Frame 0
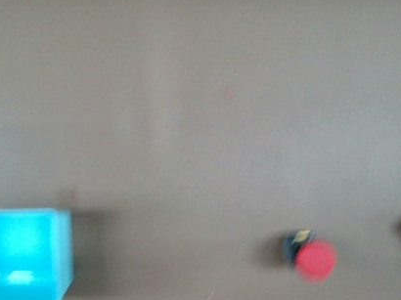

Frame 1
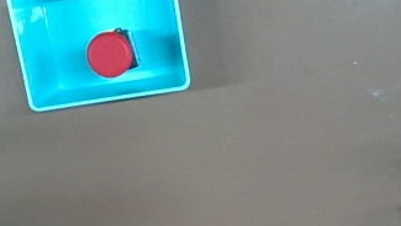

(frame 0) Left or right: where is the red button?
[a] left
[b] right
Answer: [b] right
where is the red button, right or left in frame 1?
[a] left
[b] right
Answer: [a] left
